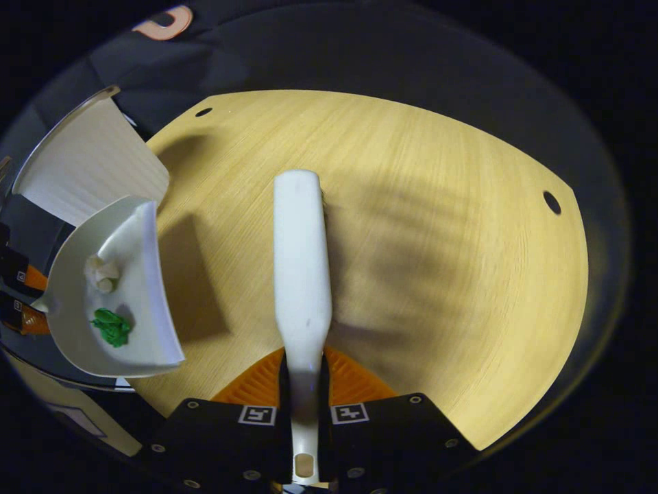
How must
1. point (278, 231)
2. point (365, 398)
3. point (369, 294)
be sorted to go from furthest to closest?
point (369, 294) > point (278, 231) > point (365, 398)

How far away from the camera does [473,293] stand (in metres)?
0.16

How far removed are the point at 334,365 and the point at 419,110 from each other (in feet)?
1.28

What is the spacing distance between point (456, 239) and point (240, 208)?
215 mm

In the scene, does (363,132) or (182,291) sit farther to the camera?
(363,132)

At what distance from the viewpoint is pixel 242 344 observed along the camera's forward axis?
0.15 m

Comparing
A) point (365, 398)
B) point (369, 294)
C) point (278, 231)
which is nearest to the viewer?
point (365, 398)

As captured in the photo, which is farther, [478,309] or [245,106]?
[245,106]

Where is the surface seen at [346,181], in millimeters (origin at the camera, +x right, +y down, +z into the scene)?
(19, -74, 212)

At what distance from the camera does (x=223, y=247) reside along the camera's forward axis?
19.4cm

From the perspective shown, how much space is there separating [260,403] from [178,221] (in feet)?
0.78

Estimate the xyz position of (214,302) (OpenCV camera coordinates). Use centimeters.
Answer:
(-10.1, 5.7, 17.1)

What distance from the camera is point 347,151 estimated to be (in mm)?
231

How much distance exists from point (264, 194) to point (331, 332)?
164mm

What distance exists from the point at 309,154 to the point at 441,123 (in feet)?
0.73

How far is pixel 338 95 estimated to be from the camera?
0.30m

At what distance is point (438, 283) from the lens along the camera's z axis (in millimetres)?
164

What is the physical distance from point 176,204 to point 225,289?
15.4 cm

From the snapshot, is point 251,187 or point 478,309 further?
point 251,187

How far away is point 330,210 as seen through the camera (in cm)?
19.9

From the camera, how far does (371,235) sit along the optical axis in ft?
0.61

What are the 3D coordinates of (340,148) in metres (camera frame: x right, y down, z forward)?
(0.017, -0.130, 0.235)

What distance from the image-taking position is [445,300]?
0.518ft
